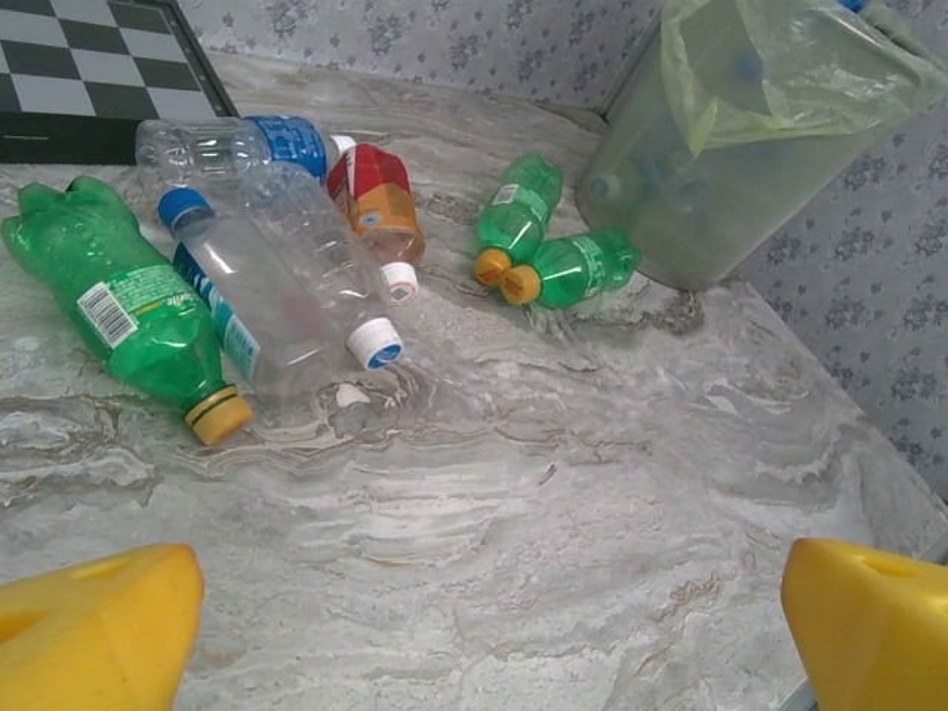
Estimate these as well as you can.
> After rotating the image a quarter turn to the right, would the orange-brown bottle near (366,184) sit above or below the green plastic bottle near (77,240)?
below
> With x increasing toward the image's left edge, which of the orange-brown bottle near (366,184) or the green plastic bottle near (77,240) has the smaller x?
the orange-brown bottle
> Does the orange-brown bottle near (366,184) fail to be nearer the camera than the green plastic bottle near (77,240)?
yes
> Moving at the same steady speed straight from the camera, which could the gripper reach last, the orange-brown bottle near (366,184) or the green plastic bottle near (77,240)?
the orange-brown bottle
